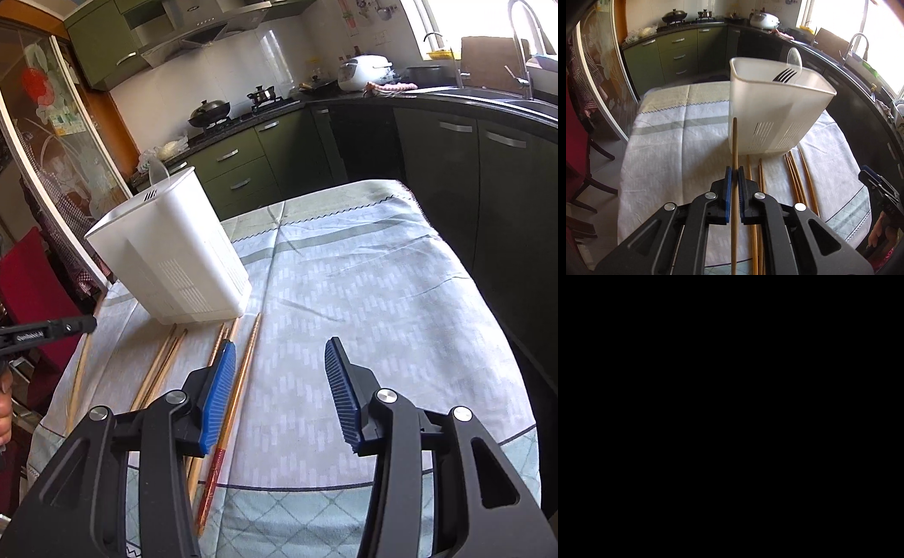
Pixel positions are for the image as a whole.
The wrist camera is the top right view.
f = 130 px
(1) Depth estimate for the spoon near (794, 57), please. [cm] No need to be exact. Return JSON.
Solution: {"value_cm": 15}
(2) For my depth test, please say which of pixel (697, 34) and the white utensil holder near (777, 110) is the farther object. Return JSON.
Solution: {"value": "pixel (697, 34)"}
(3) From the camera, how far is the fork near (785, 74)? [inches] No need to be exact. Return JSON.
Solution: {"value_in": 6}
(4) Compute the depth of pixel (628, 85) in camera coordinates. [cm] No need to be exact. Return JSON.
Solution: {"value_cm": 97}
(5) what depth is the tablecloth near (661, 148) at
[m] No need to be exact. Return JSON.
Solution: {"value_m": 0.23}
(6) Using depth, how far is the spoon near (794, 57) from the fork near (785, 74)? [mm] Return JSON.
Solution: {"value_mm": 32}
